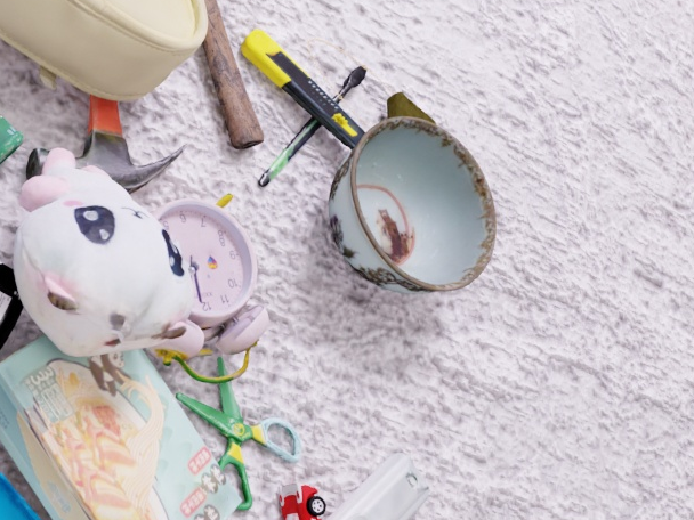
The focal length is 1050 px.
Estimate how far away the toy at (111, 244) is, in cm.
73.6
